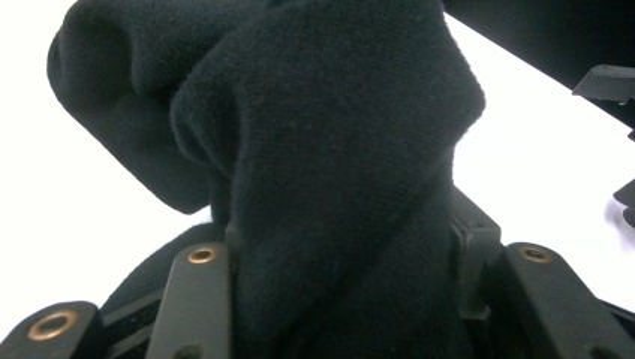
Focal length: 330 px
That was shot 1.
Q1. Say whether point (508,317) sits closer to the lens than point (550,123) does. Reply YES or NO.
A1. YES.

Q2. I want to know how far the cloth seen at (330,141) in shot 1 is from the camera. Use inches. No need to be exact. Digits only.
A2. 2

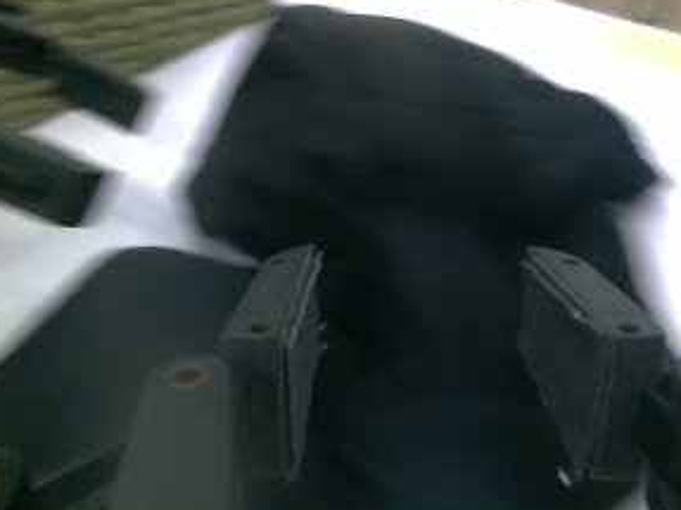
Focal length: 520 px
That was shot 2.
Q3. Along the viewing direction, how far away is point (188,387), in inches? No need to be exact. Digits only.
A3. 3

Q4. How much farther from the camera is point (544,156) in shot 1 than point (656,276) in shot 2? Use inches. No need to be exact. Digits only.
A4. 5

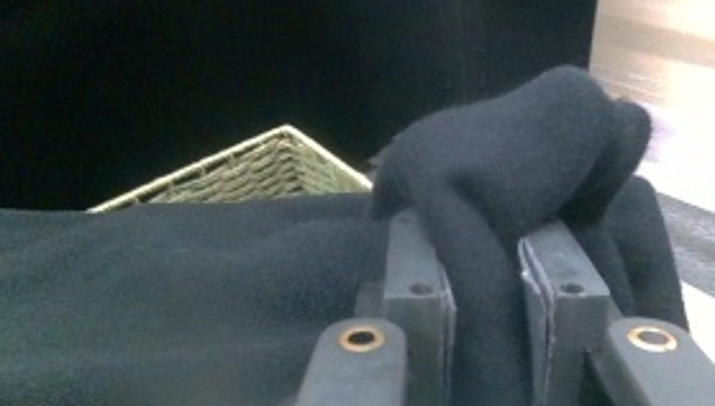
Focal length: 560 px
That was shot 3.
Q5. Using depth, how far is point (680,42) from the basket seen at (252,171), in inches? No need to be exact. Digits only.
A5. 49

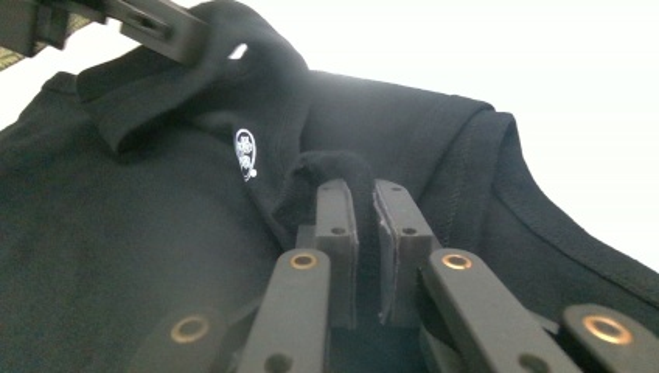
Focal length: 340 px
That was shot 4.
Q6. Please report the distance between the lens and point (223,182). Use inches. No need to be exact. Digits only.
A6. 7

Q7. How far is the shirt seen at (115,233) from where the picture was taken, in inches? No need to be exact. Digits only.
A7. 6

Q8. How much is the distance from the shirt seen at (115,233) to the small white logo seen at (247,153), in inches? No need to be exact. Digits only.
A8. 3

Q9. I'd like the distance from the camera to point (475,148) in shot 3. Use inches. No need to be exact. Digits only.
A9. 4

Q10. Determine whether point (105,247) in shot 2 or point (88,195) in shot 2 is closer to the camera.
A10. point (88,195) in shot 2

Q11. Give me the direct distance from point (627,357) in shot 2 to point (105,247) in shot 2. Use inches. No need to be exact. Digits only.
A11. 9

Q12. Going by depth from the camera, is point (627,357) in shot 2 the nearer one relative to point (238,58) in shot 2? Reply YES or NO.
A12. YES.

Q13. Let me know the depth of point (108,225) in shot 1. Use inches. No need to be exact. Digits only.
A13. 8

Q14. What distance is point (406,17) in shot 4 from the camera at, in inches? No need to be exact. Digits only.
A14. 10

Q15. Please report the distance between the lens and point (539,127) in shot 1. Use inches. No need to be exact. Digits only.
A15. 14

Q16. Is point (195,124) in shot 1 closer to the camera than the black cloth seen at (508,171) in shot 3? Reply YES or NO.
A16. YES.

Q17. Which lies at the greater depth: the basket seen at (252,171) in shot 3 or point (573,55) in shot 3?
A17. point (573,55) in shot 3

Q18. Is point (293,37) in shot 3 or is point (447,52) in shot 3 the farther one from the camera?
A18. point (447,52) in shot 3

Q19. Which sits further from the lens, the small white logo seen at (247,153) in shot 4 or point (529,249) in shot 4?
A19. small white logo seen at (247,153) in shot 4

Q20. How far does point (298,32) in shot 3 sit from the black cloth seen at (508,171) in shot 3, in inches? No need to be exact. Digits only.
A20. 48

